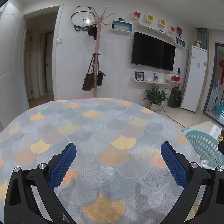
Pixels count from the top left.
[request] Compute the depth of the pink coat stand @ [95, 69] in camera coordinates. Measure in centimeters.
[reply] 141 centimetres
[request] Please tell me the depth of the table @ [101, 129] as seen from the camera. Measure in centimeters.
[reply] 27 centimetres
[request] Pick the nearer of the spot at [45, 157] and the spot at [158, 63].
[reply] the spot at [45, 157]
